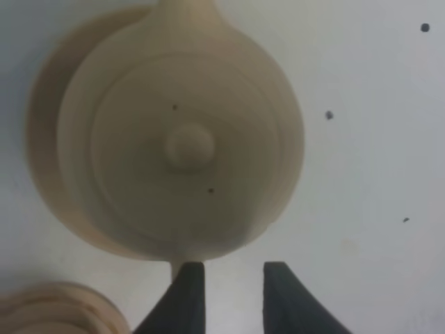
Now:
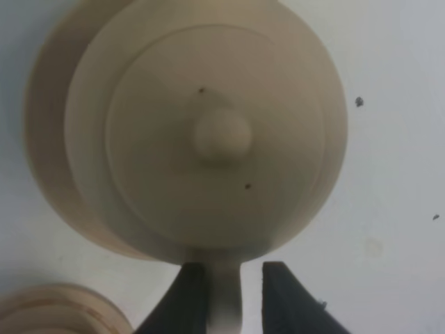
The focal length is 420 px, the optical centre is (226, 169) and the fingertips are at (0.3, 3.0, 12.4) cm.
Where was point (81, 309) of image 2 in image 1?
[80, 305]
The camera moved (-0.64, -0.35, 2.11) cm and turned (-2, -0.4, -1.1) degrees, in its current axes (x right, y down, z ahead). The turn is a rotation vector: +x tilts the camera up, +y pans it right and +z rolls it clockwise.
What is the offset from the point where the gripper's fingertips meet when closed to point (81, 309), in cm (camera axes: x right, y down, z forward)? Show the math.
In image 1: (80, 305)
Lens distortion: small
With the camera's turn undone = (80, 305) rotated by (2, 0.4, 1.1) degrees = (82, 286)
Shift in y = 286 − 309 = -23 px
Pixels from centre = 286 − 169 = 117 px
Depth = (focal length × move down − pixels from centre × move ahead) ÷ shift = (420 × (-0.35) − 117 × 2.11) ÷ (-23) = (-147 − 246.87) ÷ (-23) = -393.87 ÷ (-23) = 17.1 cm
Right of the camera = (x − centre x) × depth ÷ focal length = (81 − 226) × 17.1 ÷ 420 = -5.9 cm
Down from the camera = (y − centre y) × depth ÷ focal length = (309 − 169) × 17.1 ÷ 420 = 5.7 cm
Offset = (right, down, depth) − fingertips = (-5.9, 5.7, 17.1) − (0.3, 3.0, 12.4) = (-6.2, 2.7, 4.7) cm
Would closing now pinch that exact spot? no
